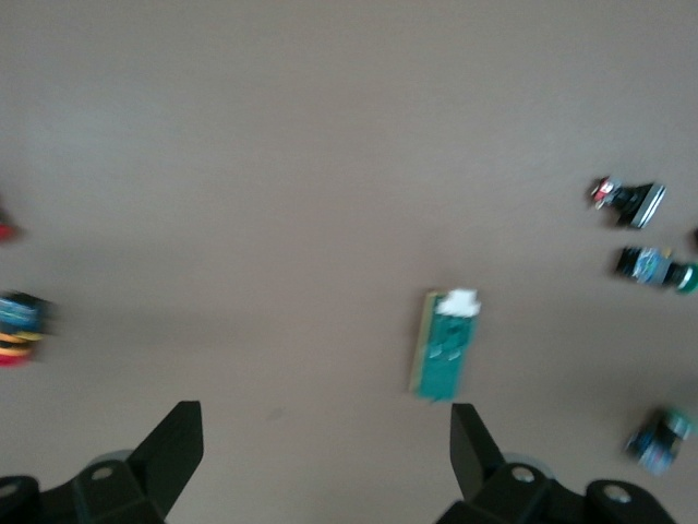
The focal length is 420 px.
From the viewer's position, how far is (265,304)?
0.484m

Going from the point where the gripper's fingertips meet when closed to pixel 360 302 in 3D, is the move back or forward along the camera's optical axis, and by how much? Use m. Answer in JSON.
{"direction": "forward", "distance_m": 0.327}

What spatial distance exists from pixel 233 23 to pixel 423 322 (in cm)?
38.3

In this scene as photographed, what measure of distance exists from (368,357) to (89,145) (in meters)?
0.385

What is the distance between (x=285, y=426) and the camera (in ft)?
1.668

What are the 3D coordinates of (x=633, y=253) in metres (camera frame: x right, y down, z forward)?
(0.324, -0.015, 0.483)

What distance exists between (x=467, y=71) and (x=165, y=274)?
40.2cm

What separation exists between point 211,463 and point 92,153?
0.380 meters

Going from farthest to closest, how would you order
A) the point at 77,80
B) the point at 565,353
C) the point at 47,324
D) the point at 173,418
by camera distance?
the point at 565,353
the point at 47,324
the point at 77,80
the point at 173,418

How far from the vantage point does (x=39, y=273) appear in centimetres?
46.3

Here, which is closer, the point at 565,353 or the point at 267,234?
the point at 267,234

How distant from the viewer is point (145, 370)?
48.7 cm

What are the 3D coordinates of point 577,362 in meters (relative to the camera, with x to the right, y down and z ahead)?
(0.279, 0.119, 0.521)

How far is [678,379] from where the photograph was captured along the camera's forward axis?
1.746 feet

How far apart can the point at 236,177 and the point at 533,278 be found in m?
0.362

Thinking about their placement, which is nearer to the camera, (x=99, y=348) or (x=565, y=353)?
(x=99, y=348)

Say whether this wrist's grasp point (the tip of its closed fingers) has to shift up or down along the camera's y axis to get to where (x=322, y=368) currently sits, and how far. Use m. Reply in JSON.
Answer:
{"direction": "down", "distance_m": 0.058}

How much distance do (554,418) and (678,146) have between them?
35.5 centimetres

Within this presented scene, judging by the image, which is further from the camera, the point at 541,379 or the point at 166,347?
the point at 541,379

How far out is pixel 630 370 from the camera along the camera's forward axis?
52.6 centimetres

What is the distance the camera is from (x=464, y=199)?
0.480 meters

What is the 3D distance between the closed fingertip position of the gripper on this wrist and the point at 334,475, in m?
0.409

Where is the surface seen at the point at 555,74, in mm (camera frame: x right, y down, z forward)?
(225, -213, 465)

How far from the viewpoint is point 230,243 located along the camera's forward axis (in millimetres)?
472

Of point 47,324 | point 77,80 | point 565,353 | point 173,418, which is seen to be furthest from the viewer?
point 565,353

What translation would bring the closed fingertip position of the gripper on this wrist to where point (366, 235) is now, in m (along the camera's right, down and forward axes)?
(0.027, -0.098, 0.316)

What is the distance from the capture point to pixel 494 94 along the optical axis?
0.464m
